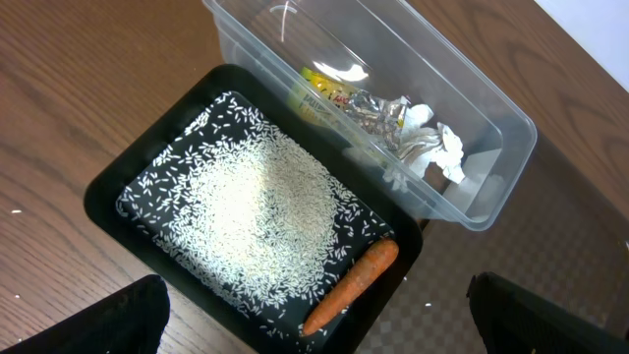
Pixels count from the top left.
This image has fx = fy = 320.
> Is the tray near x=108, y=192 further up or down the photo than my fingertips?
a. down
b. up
b
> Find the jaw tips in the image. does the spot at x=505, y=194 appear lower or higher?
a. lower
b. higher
b
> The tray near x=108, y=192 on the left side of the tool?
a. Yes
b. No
a
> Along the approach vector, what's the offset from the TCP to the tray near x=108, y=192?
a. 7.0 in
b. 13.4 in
a
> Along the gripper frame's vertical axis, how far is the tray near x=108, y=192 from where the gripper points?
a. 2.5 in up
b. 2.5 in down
b
